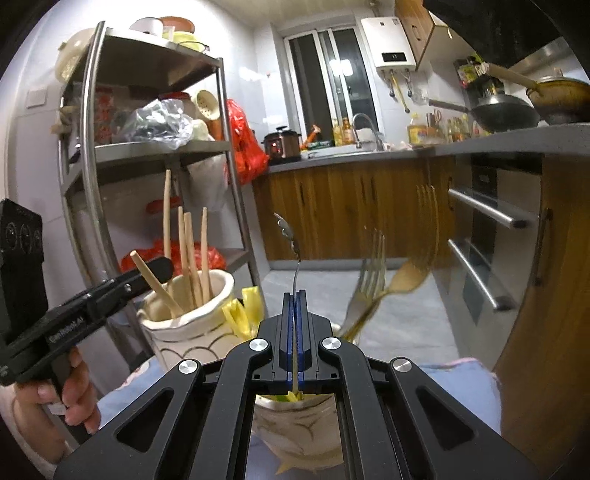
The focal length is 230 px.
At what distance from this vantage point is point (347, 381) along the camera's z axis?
0.062 m

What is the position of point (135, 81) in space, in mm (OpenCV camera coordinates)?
(-626, -637, 546)

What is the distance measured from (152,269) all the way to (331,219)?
55.02 inches

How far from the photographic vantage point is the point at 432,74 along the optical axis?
112.3cm

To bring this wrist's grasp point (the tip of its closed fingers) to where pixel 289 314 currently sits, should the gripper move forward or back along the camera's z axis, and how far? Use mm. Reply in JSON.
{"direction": "back", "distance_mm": 22}

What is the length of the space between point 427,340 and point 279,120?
1.906m

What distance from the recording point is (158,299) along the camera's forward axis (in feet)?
0.511

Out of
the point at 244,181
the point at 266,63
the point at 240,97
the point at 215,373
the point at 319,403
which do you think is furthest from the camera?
the point at 266,63

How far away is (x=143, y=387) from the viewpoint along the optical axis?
0.206 m

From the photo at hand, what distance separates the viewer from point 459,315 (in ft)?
2.368

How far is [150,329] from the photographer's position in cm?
11.7

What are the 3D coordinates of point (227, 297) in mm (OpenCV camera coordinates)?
(-44, 35, 140)

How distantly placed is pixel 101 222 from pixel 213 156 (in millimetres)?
575

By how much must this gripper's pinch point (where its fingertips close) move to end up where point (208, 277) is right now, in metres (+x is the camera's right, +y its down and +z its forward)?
(-0.076, -0.008, 0.053)

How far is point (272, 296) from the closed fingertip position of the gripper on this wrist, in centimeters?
135.4

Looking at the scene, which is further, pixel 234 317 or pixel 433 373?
pixel 433 373

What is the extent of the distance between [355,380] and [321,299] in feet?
4.216

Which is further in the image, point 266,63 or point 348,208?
point 266,63

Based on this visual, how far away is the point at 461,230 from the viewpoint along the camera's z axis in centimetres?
72.4

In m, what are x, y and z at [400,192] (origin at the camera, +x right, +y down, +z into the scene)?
(0.642, -0.316, 1.269)

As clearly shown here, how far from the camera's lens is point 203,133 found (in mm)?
650

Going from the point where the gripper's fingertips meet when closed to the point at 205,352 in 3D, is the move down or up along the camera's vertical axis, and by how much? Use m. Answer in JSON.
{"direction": "down", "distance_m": 0.034}

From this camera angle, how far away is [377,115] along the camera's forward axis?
165.3 centimetres

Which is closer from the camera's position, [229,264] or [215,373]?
[215,373]

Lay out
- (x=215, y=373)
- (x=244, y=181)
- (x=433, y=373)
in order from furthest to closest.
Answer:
(x=244, y=181), (x=433, y=373), (x=215, y=373)

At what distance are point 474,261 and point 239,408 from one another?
820 millimetres

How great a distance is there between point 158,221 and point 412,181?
1.358 m
